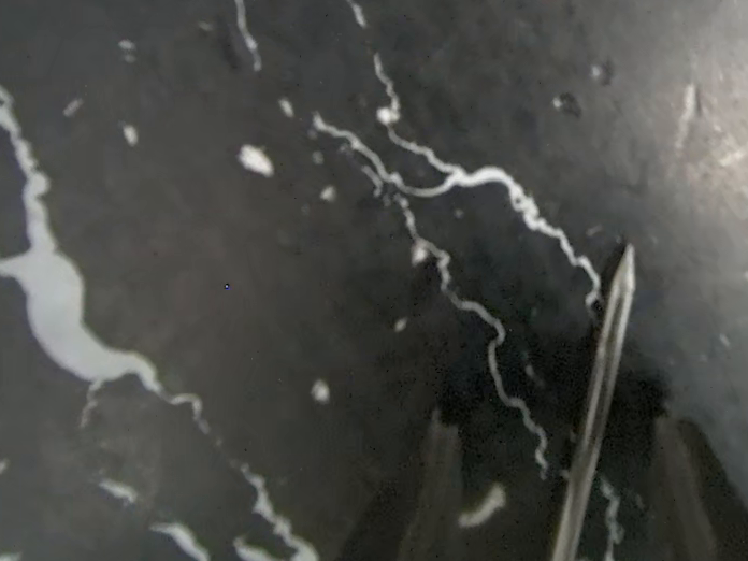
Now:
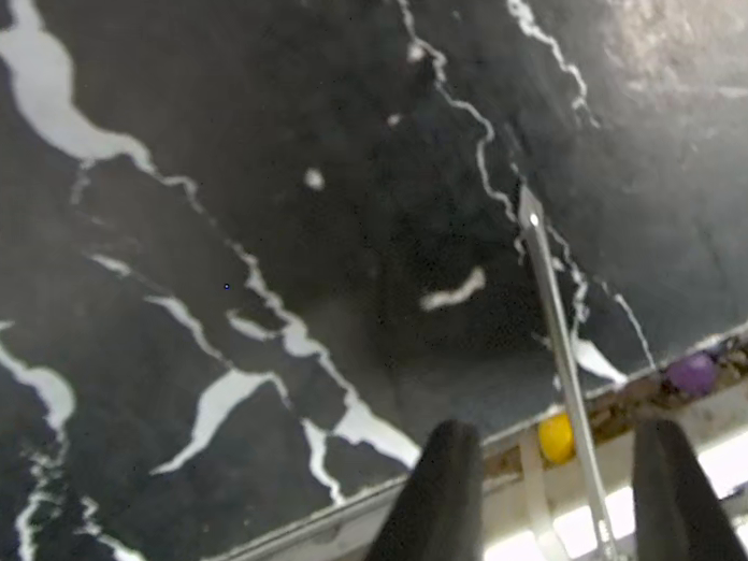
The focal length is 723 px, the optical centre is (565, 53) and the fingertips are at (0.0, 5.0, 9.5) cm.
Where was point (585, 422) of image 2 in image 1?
out of view
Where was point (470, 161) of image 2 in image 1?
[481, 366]
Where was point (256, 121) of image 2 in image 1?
[261, 334]
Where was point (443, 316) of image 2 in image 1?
[463, 540]
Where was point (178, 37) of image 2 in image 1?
[184, 252]
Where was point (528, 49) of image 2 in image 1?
[534, 244]
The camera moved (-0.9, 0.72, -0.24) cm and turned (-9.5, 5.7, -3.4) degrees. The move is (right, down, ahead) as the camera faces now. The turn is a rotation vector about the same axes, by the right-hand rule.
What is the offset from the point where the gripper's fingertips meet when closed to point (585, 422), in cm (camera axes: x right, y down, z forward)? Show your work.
Match in image 1: out of view, so can't triangulate
Depth by eye: about 11.8 cm
Right of the camera: about 0.3 cm
Down from the camera: about 5.7 cm
From the fingertips = (right, down, depth) - fingertips = (0.3, 5.7, 11.8) - (0.0, 5.0, 9.5) = (0.3, 0.7, 2.3) cm
Would the fingertips close on that exact spot? no
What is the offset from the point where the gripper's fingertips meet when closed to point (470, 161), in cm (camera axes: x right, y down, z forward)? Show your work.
Match in image 1: (481, 366)
Lens distortion: small
With the camera's turn undone = (481, 366) rotated by (9.5, -5.7, 3.4) degrees = (399, 229)
Shift in x = 399 - 470 = -71 px
Pixels from centre = 399 - 565 = -166 px
Depth = (focal length * move right - pixels from centre * move ahead) / shift = (723 * (-0.9) - (-166) * (-0.24)) / (-71) = (-650.7 - 39.84) / (-71) = -690.54 / (-71) = 9.7 cm
Right of the camera = (x - centre x) * depth / focal length = (470 - 565) * 9.7 / 723 = -1.3 cm
Down from the camera = (y - centre y) * depth / focal length = (161 - 53) * 9.7 / 723 = 1.4 cm
From the fingertips = (right, down, depth) - fingertips = (-1.3, 1.4, 9.7) - (0.0, 5.0, 9.5) = (-1.3, -3.6, 0.2) cm
Would the fingertips close on that exact spot? no
